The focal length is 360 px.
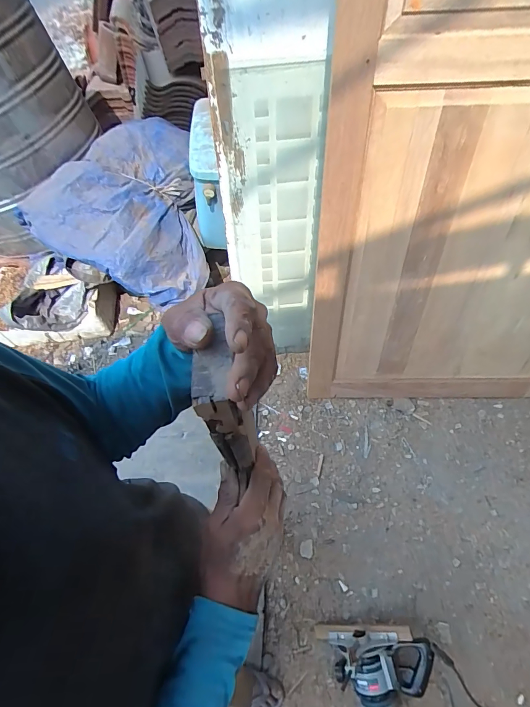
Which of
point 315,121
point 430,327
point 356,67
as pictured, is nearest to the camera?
point 356,67

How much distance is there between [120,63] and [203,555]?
267.9 centimetres

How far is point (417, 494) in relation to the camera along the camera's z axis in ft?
4.529

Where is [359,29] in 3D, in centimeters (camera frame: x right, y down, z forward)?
(20.5, -70.0, 78.2)

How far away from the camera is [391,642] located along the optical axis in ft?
3.444

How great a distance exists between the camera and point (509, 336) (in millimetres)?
1303

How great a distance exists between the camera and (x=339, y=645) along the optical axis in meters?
1.114

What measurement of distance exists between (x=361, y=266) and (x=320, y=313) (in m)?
0.210

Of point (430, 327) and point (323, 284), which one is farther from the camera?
point (430, 327)

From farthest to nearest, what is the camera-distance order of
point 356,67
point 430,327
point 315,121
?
point 430,327, point 315,121, point 356,67

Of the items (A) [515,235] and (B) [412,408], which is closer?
(A) [515,235]

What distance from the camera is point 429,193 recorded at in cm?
97.4

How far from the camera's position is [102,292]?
1824 mm

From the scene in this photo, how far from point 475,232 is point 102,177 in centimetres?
129.7

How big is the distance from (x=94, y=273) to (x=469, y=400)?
5.292 feet

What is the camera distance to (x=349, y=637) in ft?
3.615

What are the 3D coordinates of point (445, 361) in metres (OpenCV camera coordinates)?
(0.706, 0.033, 1.421)

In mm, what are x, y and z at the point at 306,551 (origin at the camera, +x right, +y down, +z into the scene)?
(147, 710, 1299)

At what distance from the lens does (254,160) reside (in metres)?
1.082

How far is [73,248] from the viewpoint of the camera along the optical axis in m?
1.296

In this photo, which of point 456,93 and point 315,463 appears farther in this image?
point 315,463

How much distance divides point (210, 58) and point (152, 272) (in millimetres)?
693

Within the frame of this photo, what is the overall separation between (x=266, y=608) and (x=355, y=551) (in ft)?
1.179
